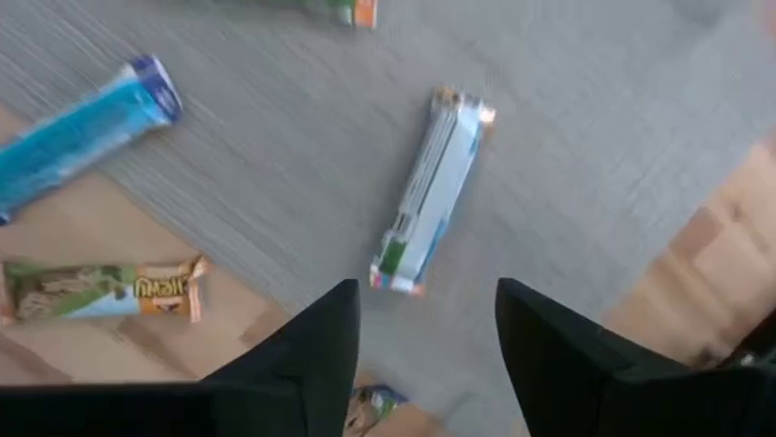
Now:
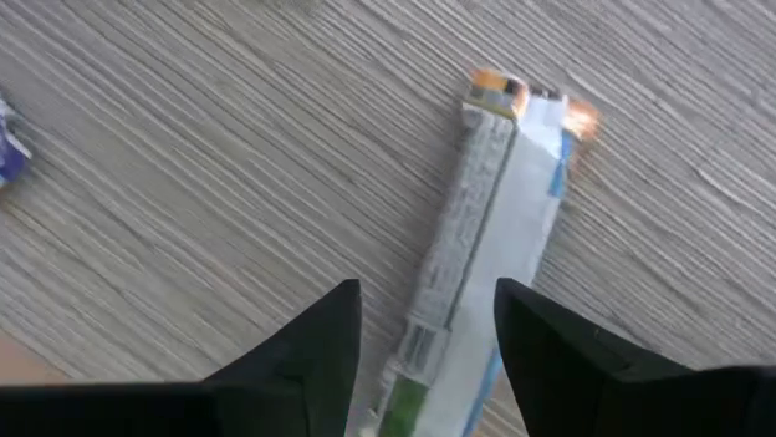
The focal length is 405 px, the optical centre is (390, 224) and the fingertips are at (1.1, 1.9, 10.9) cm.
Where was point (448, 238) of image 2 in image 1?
[420, 171]
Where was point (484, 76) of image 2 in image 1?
[443, 90]
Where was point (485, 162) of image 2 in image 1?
[440, 135]
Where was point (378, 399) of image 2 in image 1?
[380, 250]
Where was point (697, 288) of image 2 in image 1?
[533, 203]
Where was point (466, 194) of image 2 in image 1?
[430, 150]
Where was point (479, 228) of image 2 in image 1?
[435, 167]
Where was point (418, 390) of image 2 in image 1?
[401, 246]
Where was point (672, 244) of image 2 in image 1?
[524, 180]
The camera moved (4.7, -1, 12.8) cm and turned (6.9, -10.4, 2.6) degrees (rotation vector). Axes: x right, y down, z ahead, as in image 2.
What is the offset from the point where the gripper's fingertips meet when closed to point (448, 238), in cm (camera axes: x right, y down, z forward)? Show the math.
Match in image 1: (420, 171)
Lens distortion: small
Corrected for the turn = (420, 171) rotated by (-6.9, 10.4, -2.6) degrees = (494, 216)
Disparity in x = 494 - 448 = 46 px
Pixels from centre = 494 - 390 = 104 px
Depth = (focal length * move right - pixels from centre * move ahead) / disparity = (405 * 4.7 - 104 * 12.8) / 46 = (1903.5 - 1331.2) / 46 = 572.3 / 46 = 12.4 cm
Right of the camera = (x - centre x) * depth / focal length = (448 - 390) * 12.4 / 405 = 1.8 cm
Down from the camera = (y - centre y) * depth / focal length = (238 - 224) * 12.4 / 405 = 0.4 cm
From the fingertips = (right, down, depth) - fingertips = (1.8, 0.4, 12.4) - (1.1, 1.9, 10.9) = (0.7, -1.5, 1.5) cm
Would closing now pinch that exact spot? no
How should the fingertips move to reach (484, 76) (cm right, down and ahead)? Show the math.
Match in image 1: (443, 90)
Lens distortion: small
Corrected for the turn = (443, 90) rotated by (-6.9, 10.4, -2.6) degrees = (512, 134)
Disparity in y = 134 - 76 = 58 px
Pixels from centre = 134 - 224 = -90 px
Depth = (focal length * move down - pixels from centre * move ahead) / disparity = (405 * (-1) - (-90) * 12.8) / 58 = (-405 - (-1152)) / 58 = 747 / 58 = 12.9 cm
Right of the camera = (x - centre x) * depth / focal length = (484 - 390) * 12.9 / 405 = 3.0 cm
Down from the camera = (y - centre y) * depth / focal length = (76 - 224) * 12.9 / 405 = -4.7 cm
From the fingertips = (right, down, depth) - fingertips = (3.0, -4.7, 12.9) - (1.1, 1.9, 10.9) = (1.9, -6.6, 2.0) cm
Would closing now pinch that exact spot? no
